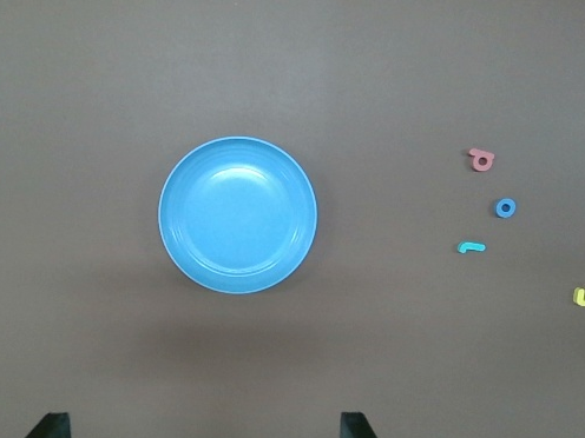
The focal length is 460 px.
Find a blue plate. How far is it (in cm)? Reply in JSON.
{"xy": [237, 214], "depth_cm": 58.9}
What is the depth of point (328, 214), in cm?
59.5
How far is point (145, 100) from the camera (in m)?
0.570
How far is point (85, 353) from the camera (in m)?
0.632
